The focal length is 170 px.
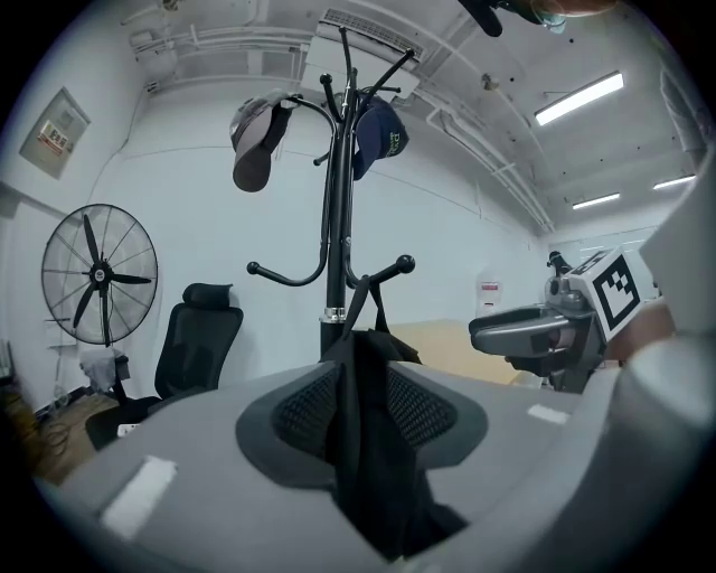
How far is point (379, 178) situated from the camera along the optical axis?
4.527ft

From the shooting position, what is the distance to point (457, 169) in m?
1.86

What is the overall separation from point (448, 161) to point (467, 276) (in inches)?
60.63

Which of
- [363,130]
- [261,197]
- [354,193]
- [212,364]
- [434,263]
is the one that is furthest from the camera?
[434,263]

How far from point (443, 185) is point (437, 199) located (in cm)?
27.8

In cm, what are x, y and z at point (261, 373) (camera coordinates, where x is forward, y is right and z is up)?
(95.5, -65.6, -60.9)

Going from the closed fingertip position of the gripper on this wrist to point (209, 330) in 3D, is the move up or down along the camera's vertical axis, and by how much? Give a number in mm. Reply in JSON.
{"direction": "down", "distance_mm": 199}

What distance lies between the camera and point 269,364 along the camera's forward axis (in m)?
0.98

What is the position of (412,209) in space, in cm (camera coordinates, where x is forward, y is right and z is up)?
(150.5, 50.6, 69.6)

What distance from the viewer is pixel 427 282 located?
1530mm

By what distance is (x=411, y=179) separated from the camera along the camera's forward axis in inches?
60.09

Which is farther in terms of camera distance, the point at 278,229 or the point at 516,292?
the point at 516,292

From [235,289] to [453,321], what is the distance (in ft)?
5.97

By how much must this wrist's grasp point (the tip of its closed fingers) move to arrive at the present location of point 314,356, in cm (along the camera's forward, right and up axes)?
(99.1, -31.8, -46.5)

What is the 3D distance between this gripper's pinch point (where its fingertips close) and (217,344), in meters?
0.93

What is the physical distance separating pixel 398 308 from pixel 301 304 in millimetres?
782

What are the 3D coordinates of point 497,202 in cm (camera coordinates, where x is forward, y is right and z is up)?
(227.0, 238.3, 139.1)

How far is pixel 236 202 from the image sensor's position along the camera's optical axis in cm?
94.0

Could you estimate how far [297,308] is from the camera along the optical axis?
3.537 ft

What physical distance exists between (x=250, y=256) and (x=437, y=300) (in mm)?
1638

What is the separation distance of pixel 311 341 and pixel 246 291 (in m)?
0.54

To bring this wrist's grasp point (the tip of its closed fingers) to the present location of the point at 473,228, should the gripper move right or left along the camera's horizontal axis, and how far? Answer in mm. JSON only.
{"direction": "right", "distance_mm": 1485}

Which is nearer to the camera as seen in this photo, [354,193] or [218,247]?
[218,247]

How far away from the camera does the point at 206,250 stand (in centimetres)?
85.8

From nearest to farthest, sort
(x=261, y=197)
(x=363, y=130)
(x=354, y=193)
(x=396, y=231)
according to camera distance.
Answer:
(x=363, y=130) < (x=261, y=197) < (x=354, y=193) < (x=396, y=231)

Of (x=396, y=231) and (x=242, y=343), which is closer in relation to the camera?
(x=242, y=343)

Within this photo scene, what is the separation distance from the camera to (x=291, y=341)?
1049mm
